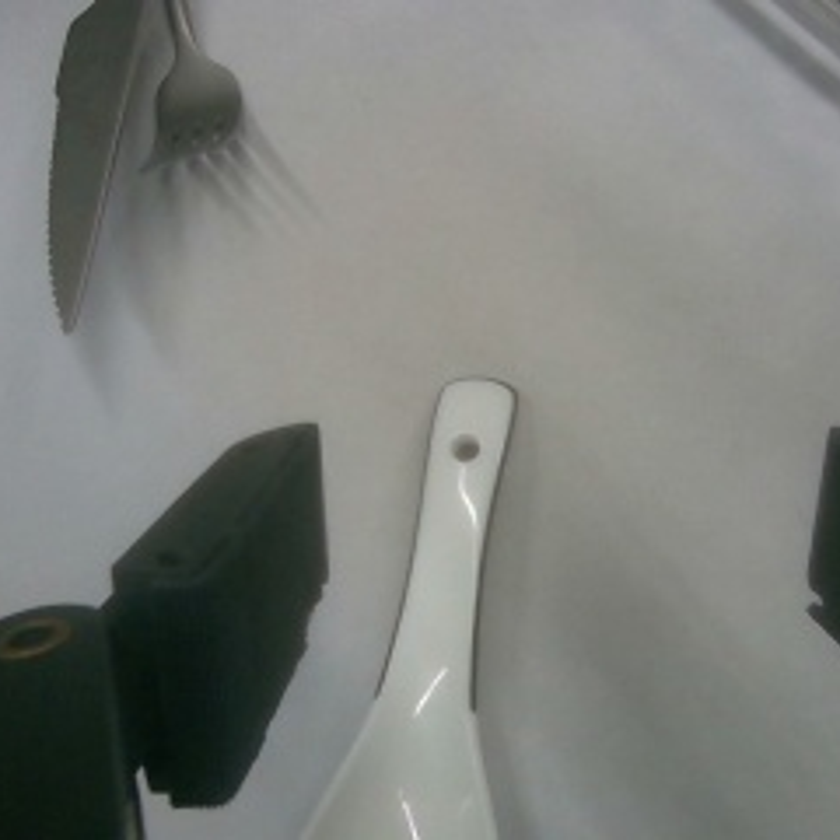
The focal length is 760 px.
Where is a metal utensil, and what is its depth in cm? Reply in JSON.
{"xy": [197, 96], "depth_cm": 20.6}
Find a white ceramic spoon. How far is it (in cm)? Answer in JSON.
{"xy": [411, 792], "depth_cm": 13.6}
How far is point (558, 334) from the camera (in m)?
0.18
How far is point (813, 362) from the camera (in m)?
0.17
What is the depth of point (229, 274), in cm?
18.7
